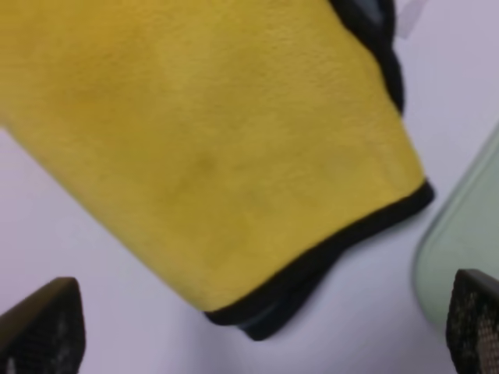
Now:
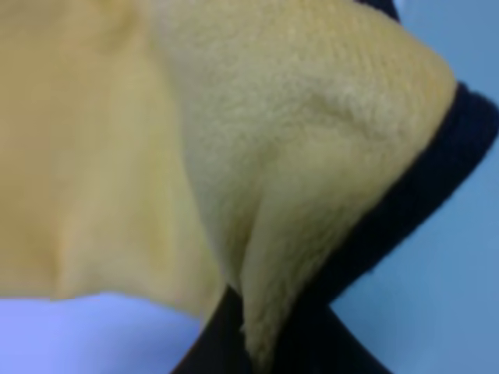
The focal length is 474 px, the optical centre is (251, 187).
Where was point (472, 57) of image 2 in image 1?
out of view
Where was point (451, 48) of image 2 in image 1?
out of view
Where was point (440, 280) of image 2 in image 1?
out of view
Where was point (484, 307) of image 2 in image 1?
out of view
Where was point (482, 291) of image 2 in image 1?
out of view
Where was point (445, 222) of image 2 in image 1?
out of view
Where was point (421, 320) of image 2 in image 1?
out of view
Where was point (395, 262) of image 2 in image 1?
out of view
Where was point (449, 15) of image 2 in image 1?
out of view
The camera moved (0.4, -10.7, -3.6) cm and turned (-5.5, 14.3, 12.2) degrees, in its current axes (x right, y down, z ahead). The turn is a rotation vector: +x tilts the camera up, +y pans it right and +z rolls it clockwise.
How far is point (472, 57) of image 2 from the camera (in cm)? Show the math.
Same point in image 1: out of view, so can't triangulate
Depth ≈ 29.3 cm
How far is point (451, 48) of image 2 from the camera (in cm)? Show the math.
Same point in image 1: out of view, so can't triangulate
Depth ≈ 28.5 cm
